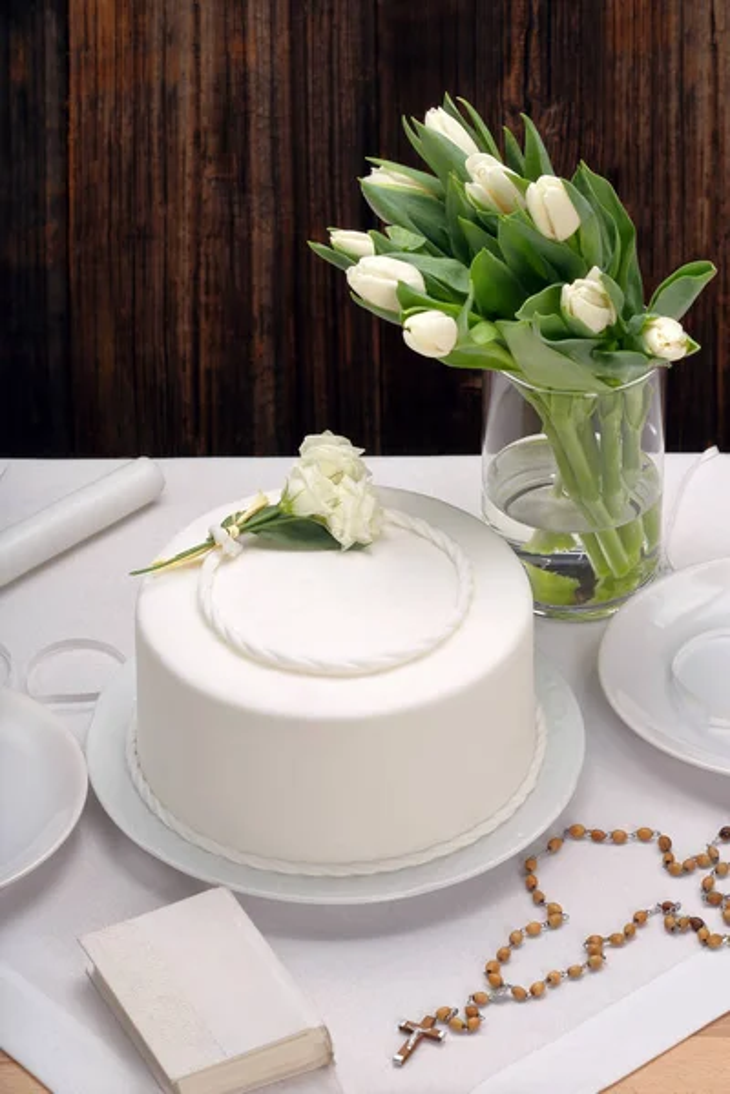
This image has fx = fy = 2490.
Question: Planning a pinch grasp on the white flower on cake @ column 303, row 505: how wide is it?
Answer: 0.06 metres

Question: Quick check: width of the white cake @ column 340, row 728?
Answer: 0.21 metres

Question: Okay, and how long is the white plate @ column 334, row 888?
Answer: 0.24 metres

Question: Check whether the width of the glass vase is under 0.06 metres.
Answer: No

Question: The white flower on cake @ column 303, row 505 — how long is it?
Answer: 0.14 metres

